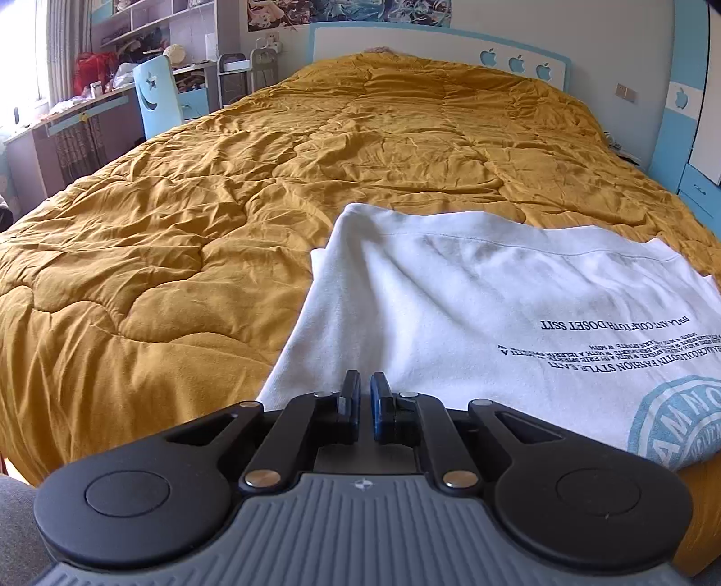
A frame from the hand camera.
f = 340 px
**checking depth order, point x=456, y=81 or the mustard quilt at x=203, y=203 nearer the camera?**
mustard quilt at x=203, y=203

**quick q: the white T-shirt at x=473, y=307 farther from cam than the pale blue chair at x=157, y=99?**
no

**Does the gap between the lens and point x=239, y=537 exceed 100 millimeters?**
no

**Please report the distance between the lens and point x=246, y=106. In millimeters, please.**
918

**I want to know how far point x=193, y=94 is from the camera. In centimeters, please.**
145.2

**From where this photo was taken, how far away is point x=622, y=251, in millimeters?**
303

